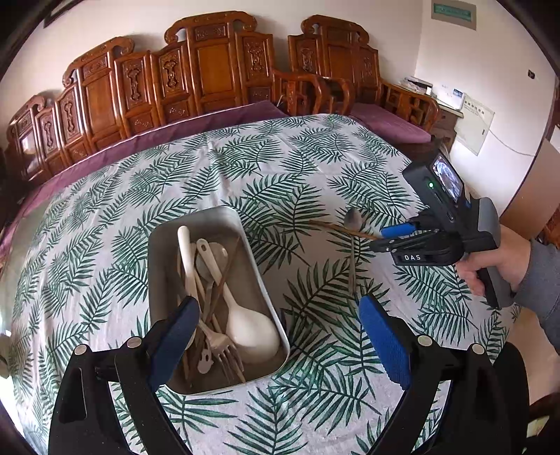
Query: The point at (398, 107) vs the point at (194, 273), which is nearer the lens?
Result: the point at (194, 273)
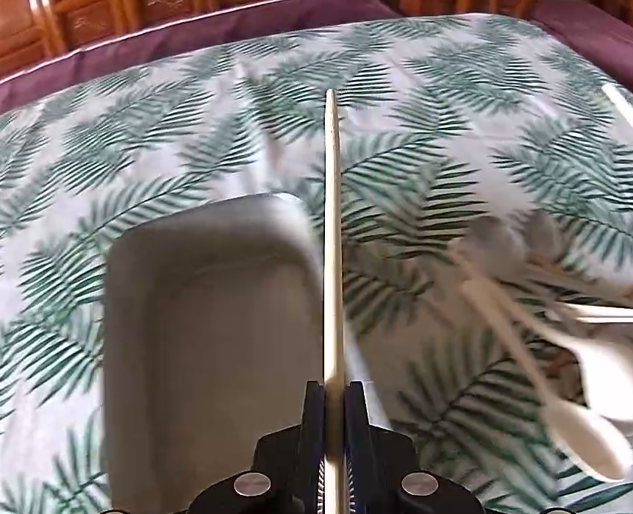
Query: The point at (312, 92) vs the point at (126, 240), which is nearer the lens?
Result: the point at (126, 240)
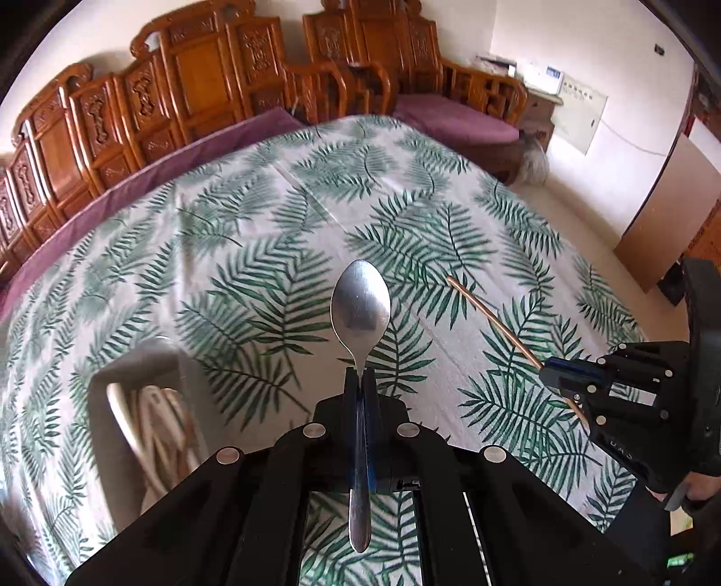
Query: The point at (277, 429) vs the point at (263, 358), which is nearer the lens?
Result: the point at (277, 429)
